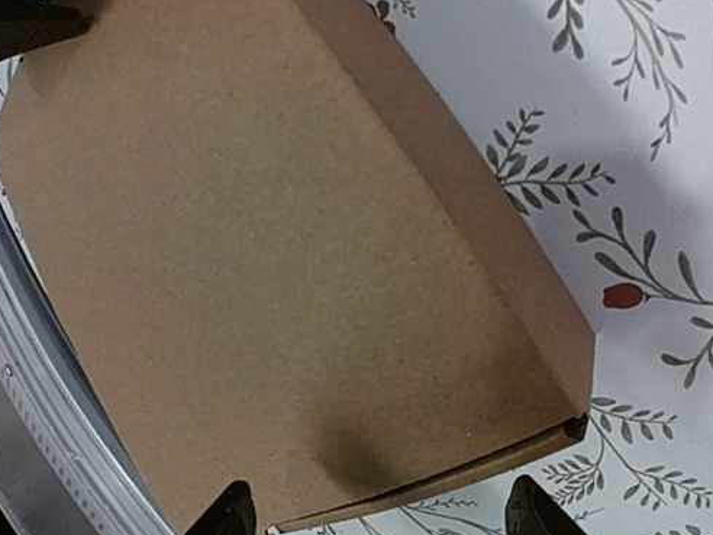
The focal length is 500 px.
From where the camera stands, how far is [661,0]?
0.09 metres

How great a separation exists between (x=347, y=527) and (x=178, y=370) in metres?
0.11

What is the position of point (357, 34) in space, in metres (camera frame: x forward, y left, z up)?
(0.104, 0.000, 0.053)

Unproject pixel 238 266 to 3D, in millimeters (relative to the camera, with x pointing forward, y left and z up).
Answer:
(104, 25, 0)

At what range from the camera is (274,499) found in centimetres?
11.6

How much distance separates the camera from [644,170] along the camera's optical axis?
106 millimetres

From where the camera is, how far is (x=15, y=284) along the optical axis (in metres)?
0.30

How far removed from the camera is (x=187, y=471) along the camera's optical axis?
0.13 metres

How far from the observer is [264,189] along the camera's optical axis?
97 mm

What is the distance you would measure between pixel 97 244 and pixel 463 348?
10.6cm

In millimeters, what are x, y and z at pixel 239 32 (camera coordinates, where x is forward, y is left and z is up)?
(92, 24, 48)

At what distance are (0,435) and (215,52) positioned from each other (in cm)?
52.7

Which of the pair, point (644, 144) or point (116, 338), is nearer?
point (644, 144)

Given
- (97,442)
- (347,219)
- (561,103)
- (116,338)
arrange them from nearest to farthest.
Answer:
(347,219)
(561,103)
(116,338)
(97,442)

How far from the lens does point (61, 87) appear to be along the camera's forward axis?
0.414 ft

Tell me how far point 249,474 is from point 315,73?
97mm

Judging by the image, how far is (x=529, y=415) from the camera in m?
0.08

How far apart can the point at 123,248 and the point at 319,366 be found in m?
0.07

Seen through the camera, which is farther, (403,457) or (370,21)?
(370,21)

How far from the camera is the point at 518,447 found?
0.276 feet

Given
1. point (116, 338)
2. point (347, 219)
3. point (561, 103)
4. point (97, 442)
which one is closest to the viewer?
point (347, 219)

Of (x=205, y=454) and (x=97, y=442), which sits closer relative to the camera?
(x=205, y=454)

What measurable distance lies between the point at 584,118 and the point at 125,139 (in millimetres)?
116
